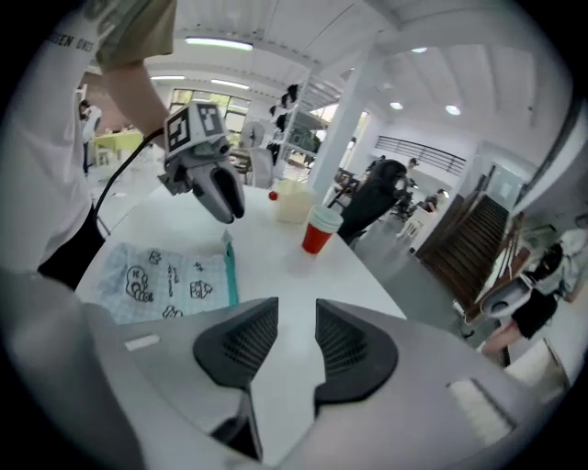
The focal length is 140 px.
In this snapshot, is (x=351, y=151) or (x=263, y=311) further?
(x=351, y=151)

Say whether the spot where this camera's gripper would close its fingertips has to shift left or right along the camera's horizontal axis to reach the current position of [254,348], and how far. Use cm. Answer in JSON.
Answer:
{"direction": "left", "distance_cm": 2.1}

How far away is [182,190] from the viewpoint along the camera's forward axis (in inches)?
7.98

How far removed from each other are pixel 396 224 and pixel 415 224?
2.167 ft

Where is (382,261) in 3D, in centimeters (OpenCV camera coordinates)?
(104.4, 37.3, 151.2)

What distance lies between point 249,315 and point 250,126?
195.89 inches

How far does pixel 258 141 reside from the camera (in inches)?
147.44

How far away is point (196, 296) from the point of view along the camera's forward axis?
14.0 cm

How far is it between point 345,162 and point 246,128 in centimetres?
377.4

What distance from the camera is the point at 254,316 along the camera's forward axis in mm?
74

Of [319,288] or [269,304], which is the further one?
[319,288]

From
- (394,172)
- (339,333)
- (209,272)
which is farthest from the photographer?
(394,172)

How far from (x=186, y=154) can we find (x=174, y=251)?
0.538 ft

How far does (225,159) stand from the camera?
222 millimetres

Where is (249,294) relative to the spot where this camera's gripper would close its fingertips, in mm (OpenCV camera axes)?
(-65, 43, 86)

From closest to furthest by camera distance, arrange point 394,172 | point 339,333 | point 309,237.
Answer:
point 339,333
point 309,237
point 394,172

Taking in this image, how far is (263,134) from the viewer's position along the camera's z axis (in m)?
3.640

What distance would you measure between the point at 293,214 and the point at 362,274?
259 mm

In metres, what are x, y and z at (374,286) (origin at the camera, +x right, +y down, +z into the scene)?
(0.189, 0.137, 0.298)

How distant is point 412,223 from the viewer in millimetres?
2345

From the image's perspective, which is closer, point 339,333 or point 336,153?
point 339,333

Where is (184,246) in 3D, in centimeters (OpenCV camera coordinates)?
(-20.9, 2.9, 21.4)

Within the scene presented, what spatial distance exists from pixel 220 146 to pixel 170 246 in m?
0.200

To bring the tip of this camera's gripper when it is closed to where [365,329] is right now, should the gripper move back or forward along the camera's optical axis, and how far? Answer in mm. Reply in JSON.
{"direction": "back", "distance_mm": 47}

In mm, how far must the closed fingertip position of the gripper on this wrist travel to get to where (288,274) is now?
151

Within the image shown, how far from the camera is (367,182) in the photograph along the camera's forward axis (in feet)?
1.881

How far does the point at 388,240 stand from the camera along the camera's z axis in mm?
2193
